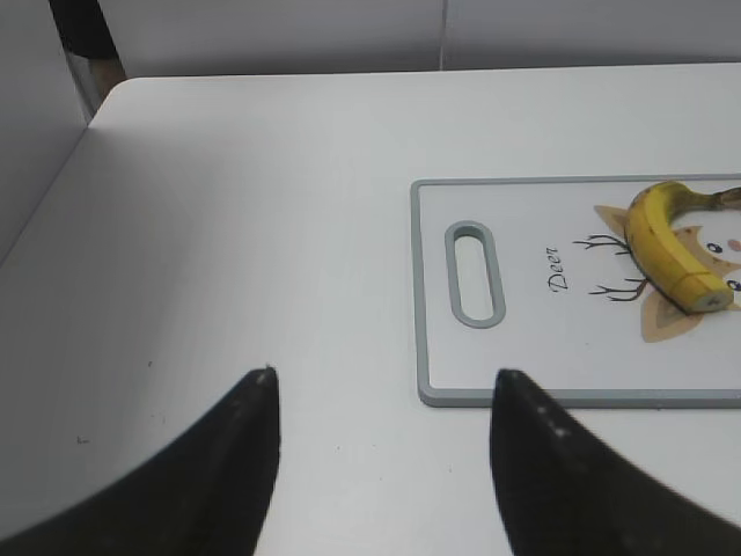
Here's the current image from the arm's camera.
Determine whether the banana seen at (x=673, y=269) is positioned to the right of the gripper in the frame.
Yep
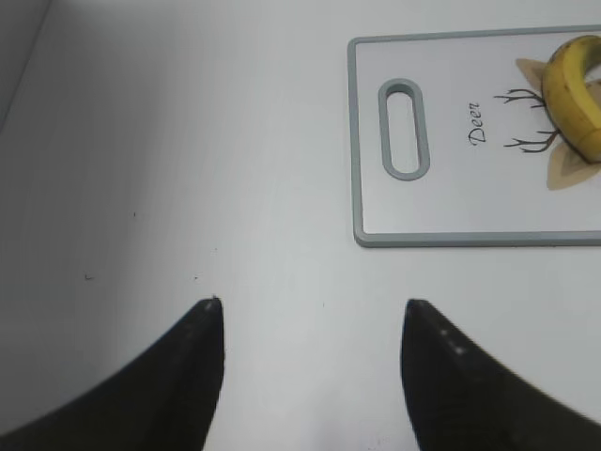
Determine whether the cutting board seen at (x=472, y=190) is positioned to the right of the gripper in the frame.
Yep
